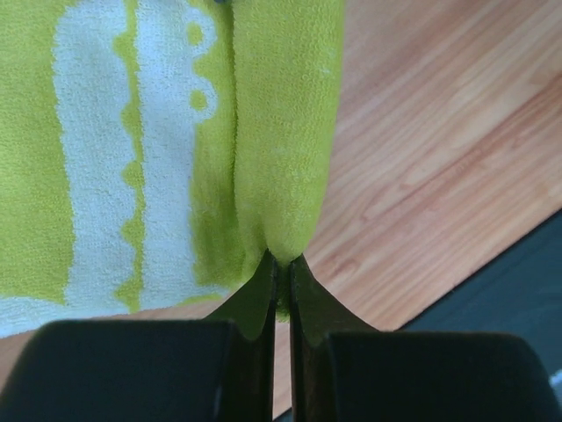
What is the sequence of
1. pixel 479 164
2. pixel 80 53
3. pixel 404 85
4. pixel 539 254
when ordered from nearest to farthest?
pixel 80 53
pixel 404 85
pixel 479 164
pixel 539 254

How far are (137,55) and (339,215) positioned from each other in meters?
0.106

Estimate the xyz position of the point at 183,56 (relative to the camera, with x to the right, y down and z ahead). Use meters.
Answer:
(-0.036, -0.054, 0.117)

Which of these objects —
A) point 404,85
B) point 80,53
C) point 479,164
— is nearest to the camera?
point 80,53

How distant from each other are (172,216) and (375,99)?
0.320 feet

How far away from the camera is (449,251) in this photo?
0.186 m

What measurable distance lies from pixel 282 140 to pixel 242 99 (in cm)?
2.1

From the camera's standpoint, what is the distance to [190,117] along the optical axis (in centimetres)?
12.3

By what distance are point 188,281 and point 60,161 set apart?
0.065m

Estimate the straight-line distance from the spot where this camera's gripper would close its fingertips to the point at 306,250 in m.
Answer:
0.022

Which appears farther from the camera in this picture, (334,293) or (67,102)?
(334,293)

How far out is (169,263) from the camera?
0.137 metres

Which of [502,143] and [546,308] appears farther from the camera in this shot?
[546,308]

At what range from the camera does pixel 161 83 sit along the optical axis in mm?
118

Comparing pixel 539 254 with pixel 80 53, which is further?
pixel 539 254

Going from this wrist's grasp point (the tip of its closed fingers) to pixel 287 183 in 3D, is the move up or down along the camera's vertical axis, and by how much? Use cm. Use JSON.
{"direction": "up", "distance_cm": 3.1}

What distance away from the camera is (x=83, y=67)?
113mm

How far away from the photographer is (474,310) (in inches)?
7.97

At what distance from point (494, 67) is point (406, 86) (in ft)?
0.142

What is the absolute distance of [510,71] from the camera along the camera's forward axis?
0.506 ft

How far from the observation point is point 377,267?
180 mm

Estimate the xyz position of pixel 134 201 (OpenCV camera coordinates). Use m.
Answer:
(-0.056, -0.004, 0.127)

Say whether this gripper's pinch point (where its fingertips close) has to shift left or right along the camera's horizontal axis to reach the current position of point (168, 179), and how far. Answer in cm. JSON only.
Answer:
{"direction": "left", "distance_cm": 4.3}

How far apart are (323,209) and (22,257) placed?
0.122 m

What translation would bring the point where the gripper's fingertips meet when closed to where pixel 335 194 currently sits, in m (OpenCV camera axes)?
(0.024, -0.029, 0.011)

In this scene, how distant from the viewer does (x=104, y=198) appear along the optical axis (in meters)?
0.125

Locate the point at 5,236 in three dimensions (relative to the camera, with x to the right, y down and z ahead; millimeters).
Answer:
(-101, 8, 122)
